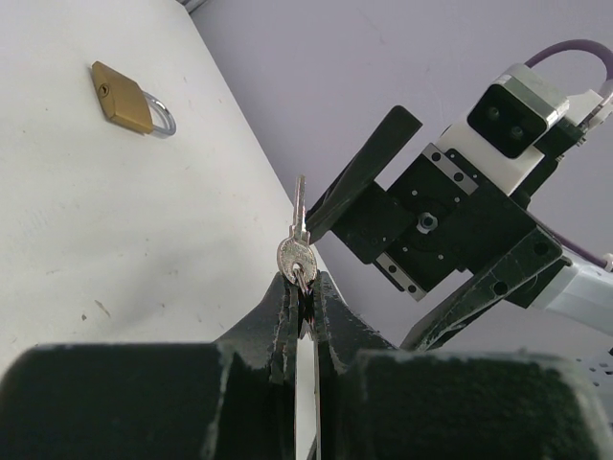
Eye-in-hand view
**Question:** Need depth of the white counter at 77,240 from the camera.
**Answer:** About 274mm

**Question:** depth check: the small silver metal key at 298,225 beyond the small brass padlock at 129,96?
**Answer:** No

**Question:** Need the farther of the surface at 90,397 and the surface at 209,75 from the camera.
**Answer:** The surface at 209,75

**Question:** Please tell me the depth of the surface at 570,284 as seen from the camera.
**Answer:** About 328mm

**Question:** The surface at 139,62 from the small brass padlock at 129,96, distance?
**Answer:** About 115mm

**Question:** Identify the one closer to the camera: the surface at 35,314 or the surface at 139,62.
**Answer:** The surface at 35,314

